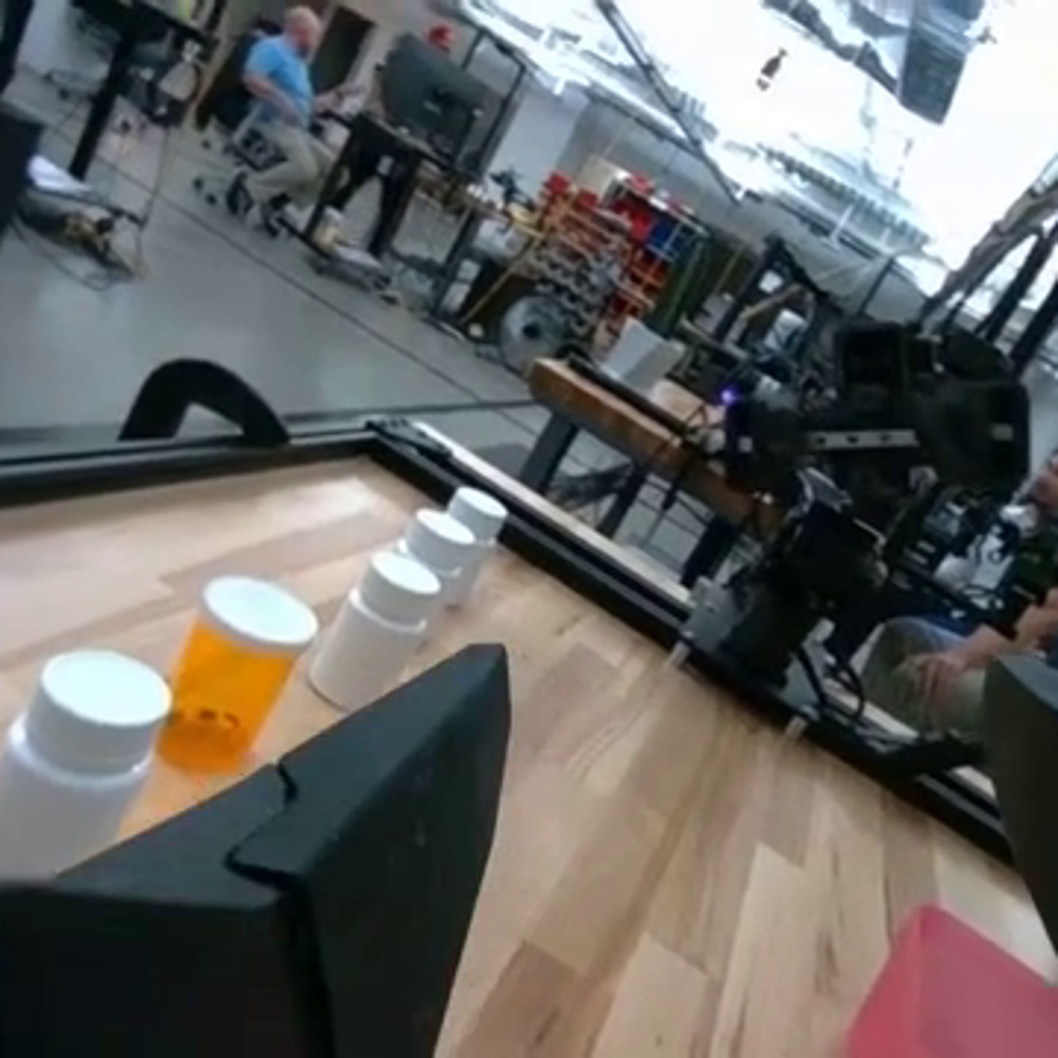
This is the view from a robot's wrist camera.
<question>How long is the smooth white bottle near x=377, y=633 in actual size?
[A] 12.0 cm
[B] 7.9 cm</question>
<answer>B</answer>
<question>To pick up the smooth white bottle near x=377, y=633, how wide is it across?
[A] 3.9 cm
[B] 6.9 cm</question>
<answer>A</answer>
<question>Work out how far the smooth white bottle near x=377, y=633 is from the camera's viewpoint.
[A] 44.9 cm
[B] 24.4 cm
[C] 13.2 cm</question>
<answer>A</answer>
